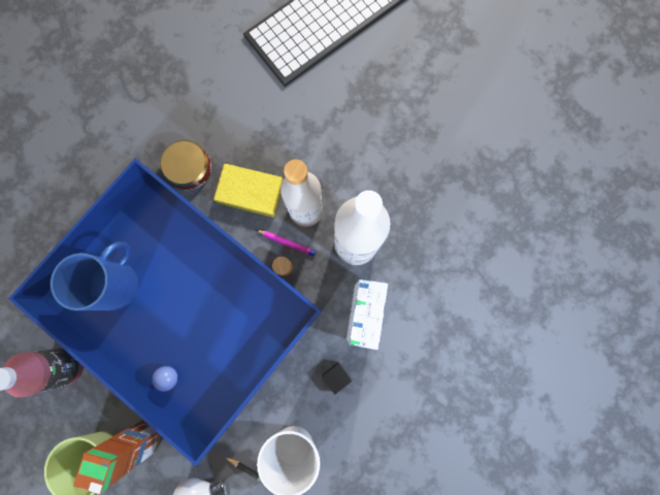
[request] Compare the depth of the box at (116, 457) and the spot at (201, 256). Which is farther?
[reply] The spot at (201, 256)
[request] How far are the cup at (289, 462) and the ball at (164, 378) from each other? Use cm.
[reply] Approximately 24.7 centimetres
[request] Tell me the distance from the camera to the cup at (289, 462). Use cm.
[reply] Approximately 75.5 centimetres
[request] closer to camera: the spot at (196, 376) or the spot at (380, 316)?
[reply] The spot at (380, 316)
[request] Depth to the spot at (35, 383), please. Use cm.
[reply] Approximately 66.8 centimetres
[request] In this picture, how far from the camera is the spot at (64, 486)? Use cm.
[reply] Approximately 68.4 centimetres
